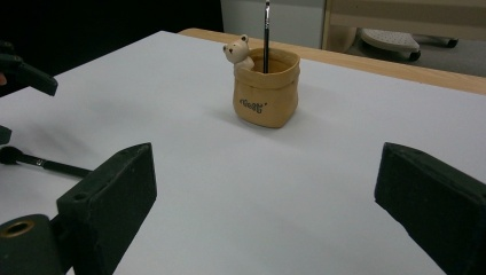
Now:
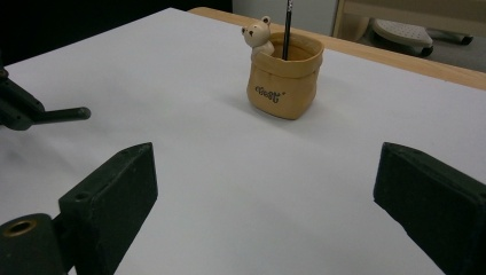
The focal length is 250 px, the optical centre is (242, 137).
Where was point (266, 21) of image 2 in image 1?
[244, 39]
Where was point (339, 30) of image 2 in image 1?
[328, 41]
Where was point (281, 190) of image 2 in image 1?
[266, 195]
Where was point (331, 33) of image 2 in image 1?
[320, 45]
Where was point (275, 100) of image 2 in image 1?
[259, 110]
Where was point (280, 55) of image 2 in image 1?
[261, 69]
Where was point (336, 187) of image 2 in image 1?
[318, 188]
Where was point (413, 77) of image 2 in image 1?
[390, 81]
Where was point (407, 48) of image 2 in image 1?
[396, 54]
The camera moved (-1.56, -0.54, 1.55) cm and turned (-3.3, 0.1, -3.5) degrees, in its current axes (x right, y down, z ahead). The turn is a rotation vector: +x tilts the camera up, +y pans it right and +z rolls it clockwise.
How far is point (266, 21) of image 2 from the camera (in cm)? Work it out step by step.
Same point in image 1: (244, 39)
Lens distortion: small
Corrected for the turn = (244, 39) rotated by (3.3, -0.1, 3.5) degrees = (250, 22)
Parallax in x = 250 - 266 = -16 px
Pixels from centre = 250 - 242 = 8 px
Depth = (focal length * move right - pixels from centre * move ahead) / parallax = (250 * (-1.56) - 8 * 1.55) / (-16) = (-390 - 12.4) / (-16) = -402.4 / (-16) = 25.1 cm
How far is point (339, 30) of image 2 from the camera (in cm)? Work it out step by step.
Same point in image 1: (328, 41)
Lens distortion: small
Corrected for the turn = (328, 41) rotated by (3.3, -0.1, 3.5) degrees = (336, 30)
Parallax in x = 336 - 339 = -3 px, too small to triangulate
Depth ≈ 142.7 cm
